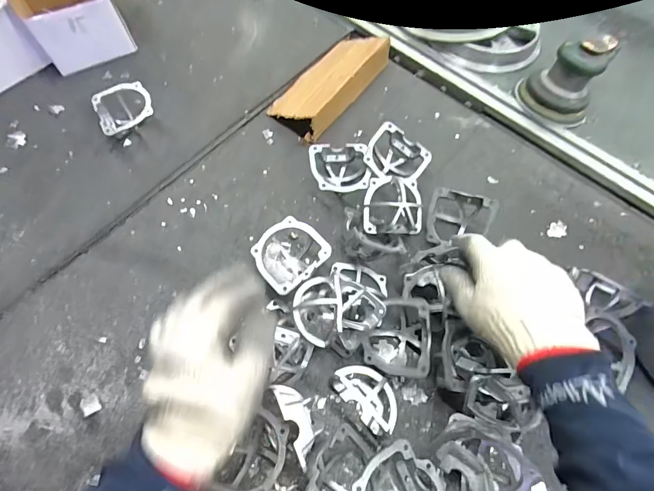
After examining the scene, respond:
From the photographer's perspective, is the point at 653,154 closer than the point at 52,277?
No

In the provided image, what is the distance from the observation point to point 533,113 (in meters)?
0.600

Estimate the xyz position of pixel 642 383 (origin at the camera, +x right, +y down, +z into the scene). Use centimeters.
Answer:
(37.0, 16.1, 44.2)

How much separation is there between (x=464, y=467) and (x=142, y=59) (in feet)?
2.505

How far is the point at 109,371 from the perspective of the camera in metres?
0.449

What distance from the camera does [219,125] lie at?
597mm

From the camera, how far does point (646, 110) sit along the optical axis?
24.34 inches

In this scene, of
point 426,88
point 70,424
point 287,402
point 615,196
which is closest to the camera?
point 287,402

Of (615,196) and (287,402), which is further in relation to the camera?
(615,196)

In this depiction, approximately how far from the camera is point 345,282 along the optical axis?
1.458 feet

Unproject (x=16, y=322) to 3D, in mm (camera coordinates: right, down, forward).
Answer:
(-388, 96, 472)

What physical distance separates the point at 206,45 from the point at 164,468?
2.180 feet

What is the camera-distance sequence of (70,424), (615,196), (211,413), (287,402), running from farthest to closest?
(615,196)
(70,424)
(287,402)
(211,413)

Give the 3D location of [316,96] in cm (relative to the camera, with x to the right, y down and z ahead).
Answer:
(-1.6, -22.9, 58.0)

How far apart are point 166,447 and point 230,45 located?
64.4cm

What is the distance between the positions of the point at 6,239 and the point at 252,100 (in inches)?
15.80

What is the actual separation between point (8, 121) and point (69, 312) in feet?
1.135

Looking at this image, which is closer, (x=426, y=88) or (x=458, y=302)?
(x=458, y=302)

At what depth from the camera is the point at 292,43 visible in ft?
2.191

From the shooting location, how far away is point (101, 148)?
0.575m

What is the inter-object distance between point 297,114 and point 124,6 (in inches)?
17.09

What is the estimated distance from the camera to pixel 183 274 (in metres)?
0.499

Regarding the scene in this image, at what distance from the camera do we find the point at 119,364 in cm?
45.3
